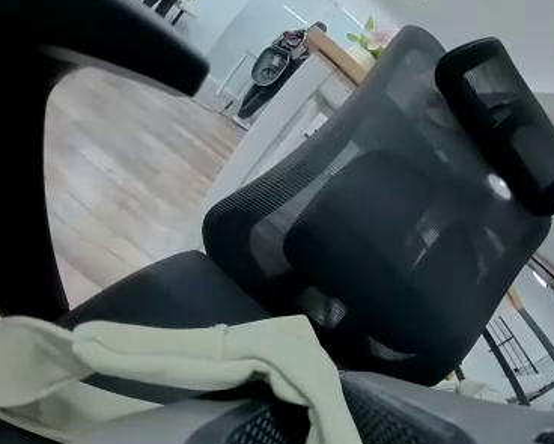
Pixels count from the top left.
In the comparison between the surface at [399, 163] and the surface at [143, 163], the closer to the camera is the surface at [399, 163].
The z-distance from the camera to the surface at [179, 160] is 52.5 inches.
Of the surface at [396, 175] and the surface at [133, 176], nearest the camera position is the surface at [396, 175].
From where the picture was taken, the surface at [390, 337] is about 11.6 inches away.
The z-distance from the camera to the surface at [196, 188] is 48.2 inches.
